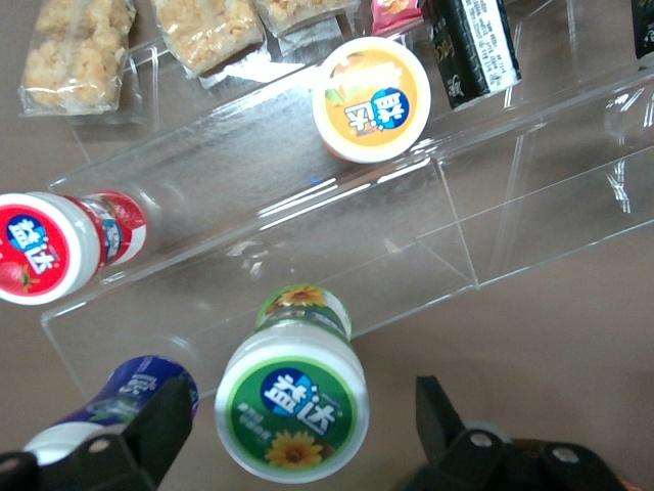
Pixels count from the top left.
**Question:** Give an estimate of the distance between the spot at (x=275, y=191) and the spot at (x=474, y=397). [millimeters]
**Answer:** 279 millimeters.

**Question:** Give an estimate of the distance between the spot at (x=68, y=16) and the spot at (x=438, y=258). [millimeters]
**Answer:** 323 millimeters.

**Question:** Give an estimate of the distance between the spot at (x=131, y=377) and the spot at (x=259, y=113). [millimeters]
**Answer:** 233 millimeters.

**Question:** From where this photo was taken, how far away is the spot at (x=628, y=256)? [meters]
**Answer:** 0.366 meters.

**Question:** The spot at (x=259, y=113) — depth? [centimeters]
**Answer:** 33.8 centimeters.

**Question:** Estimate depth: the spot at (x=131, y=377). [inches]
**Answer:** 7.7 inches.

